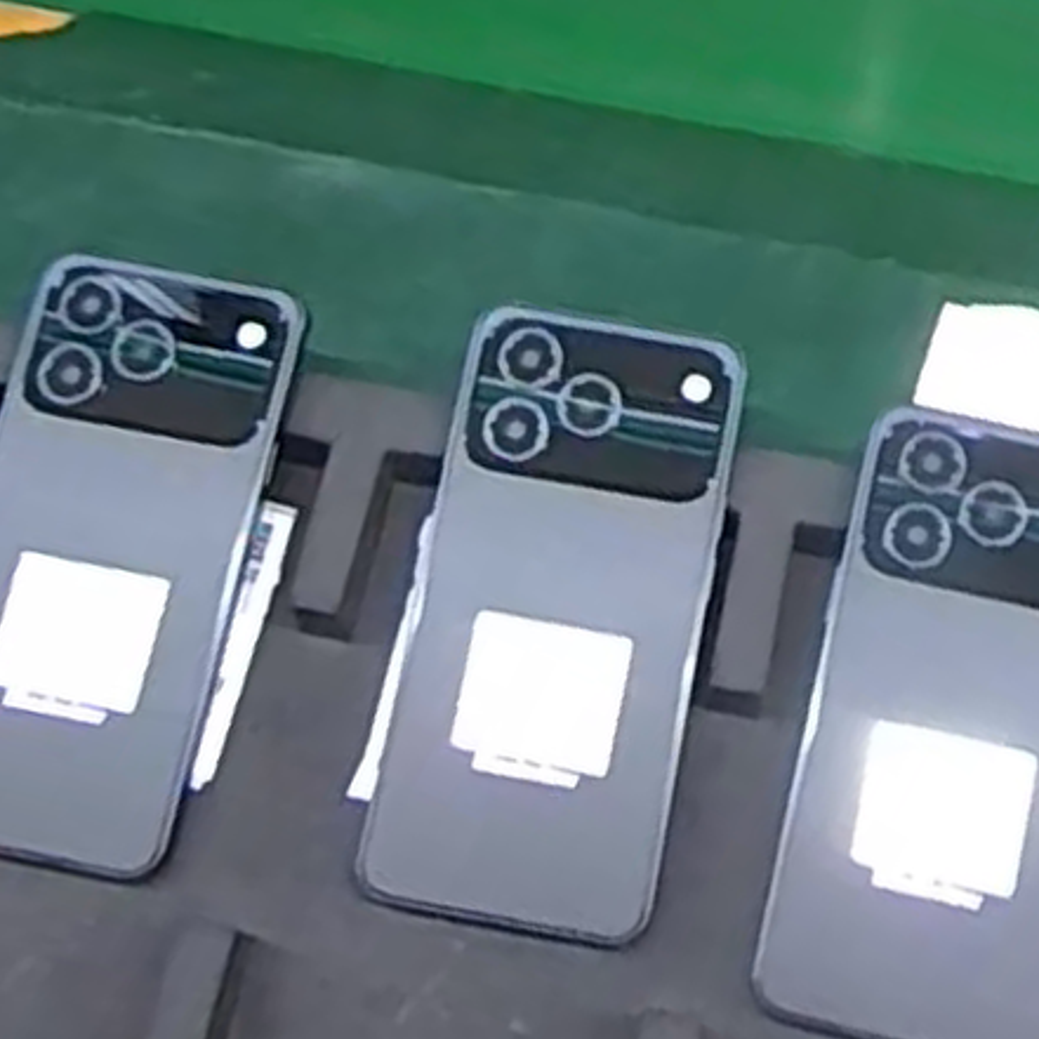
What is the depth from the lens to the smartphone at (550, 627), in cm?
40.8
